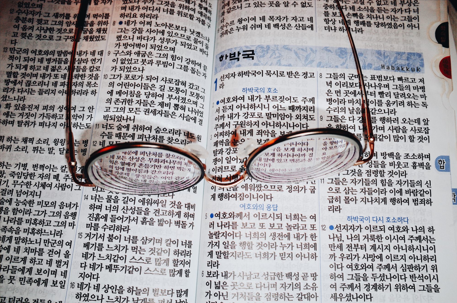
(1) distance from camera to the round lens at 144,169, in mm? A rough figure will do.
Solution: 169 mm.
(2) i need the depth for point 49,160
Answer in mm. A rough figure will do.
Solution: 196 mm.
(3) What's the camera depth reading for point 378,71, in mm? A rough figure will do.
Solution: 206 mm.
(4) Distance of the round lens at 144,169 relative to point 378,71, in mm? A rough figure will do.
Solution: 124 mm.
(5) Guess how far point 14,175 is from the lens. Answer in mm. A rough figure will do.
Solution: 194 mm.
